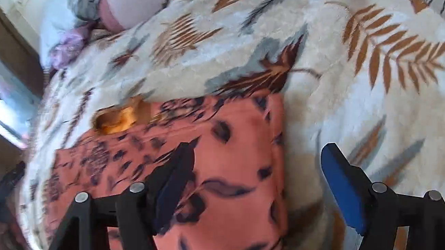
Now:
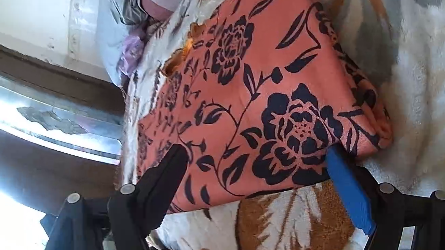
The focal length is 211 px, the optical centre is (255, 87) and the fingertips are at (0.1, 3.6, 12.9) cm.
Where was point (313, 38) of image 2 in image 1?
out of view
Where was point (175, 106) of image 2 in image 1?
[98, 185]
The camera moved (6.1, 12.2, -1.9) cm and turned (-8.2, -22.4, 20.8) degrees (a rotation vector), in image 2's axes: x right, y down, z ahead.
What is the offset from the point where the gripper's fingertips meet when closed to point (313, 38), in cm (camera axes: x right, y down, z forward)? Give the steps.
Same point in image 1: out of view, so can't triangulate
Depth ≈ 12.0 cm
Right of the camera ≈ 3.5 cm
Down from the camera ≈ -2.9 cm
From the fingertips = (right, down, depth) - fingertips = (3.5, -2.9, 12.0) - (0.1, 3.6, 12.9) = (3.4, -6.5, -0.9) cm
If I closed now, would that point be between the fingertips? no
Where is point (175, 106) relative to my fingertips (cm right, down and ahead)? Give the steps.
Same point in image 1: (98, 185)
Lens distortion: too large to triangulate
Depth ≈ 30.2 cm
Right of the camera ≈ -12.1 cm
Down from the camera ≈ 2.8 cm
From the fingertips = (right, down, depth) - fingertips = (-12.1, 2.8, 30.2) - (0.1, 3.6, 12.9) = (-12.2, -0.8, 17.3) cm
If I closed now, would that point be between the fingertips? no
